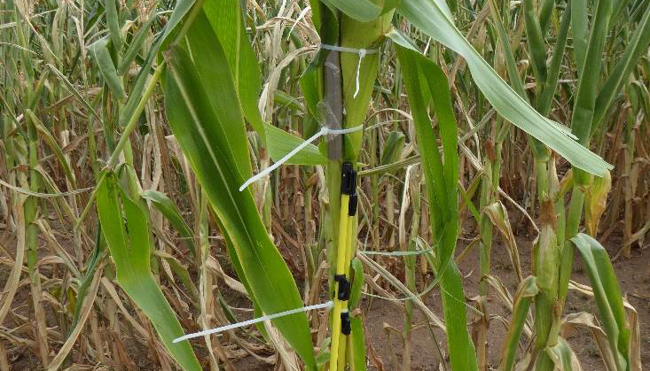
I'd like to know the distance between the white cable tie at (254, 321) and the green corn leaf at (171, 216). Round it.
0.4 m
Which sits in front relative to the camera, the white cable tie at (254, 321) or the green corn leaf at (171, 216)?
the white cable tie
